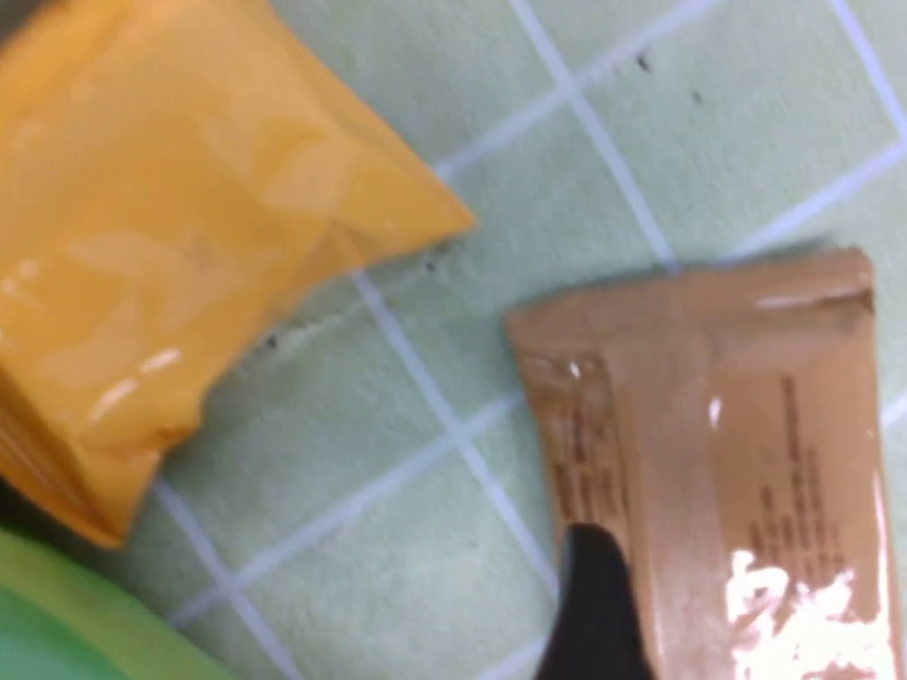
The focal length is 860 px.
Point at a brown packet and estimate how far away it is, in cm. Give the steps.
Pixel: (709, 468)
Edges: (550, 490), (882, 463)
Apparent size = √((882 - 550)² + (490 - 463)²) = 333 px
True size ≈ 5.6 cm
Distance = focal length × true size / apparent size = 860 × 5.6 / 333 = 14.5 cm
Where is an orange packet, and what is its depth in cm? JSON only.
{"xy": [156, 271], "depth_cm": 12.3}
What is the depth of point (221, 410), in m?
0.150
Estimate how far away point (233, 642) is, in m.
0.153
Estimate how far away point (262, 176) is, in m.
0.123
